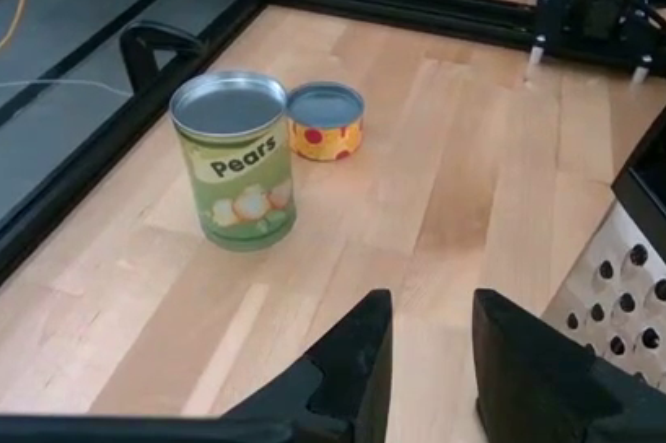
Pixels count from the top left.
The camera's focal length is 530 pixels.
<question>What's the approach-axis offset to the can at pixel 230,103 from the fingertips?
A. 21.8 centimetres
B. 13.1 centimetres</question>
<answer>A</answer>
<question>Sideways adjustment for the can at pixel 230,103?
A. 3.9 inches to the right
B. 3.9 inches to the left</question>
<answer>B</answer>
